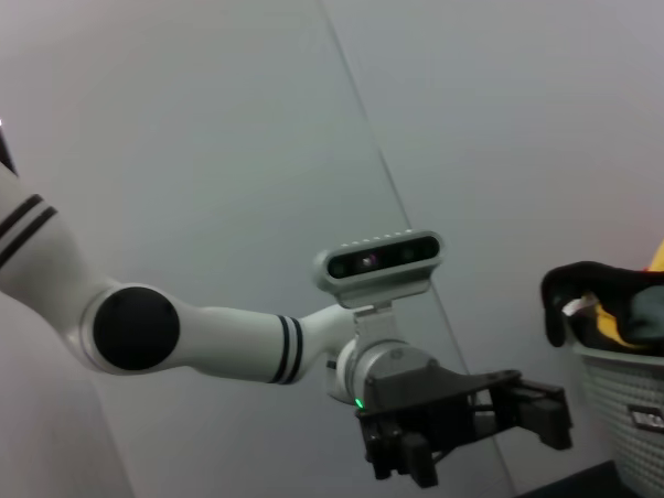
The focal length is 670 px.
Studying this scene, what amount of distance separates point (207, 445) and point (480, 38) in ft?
1.788

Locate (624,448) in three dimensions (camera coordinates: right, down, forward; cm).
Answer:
(25.5, 17.4, 58.3)

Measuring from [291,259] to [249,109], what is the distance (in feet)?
0.580

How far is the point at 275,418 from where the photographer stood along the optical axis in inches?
27.98

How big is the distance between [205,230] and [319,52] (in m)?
0.241

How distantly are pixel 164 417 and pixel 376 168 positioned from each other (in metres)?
0.353

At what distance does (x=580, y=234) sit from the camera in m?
0.753

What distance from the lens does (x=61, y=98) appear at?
2.471 ft

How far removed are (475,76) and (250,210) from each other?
30.0 centimetres

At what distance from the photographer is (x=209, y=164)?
746 mm

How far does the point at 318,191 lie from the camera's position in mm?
745

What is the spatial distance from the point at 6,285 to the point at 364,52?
0.473 meters

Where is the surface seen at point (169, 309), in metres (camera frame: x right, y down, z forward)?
(-0.117, 0.043, 0.485)

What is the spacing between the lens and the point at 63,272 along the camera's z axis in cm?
46.5

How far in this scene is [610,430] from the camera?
0.602 m

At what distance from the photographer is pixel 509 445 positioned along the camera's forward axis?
71.6 cm

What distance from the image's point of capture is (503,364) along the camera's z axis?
0.727 metres

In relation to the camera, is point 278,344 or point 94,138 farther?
point 94,138

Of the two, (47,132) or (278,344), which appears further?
(47,132)

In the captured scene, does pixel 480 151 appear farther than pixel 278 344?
Yes

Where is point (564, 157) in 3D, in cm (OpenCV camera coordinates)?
(26.5, -10.5, 76.2)
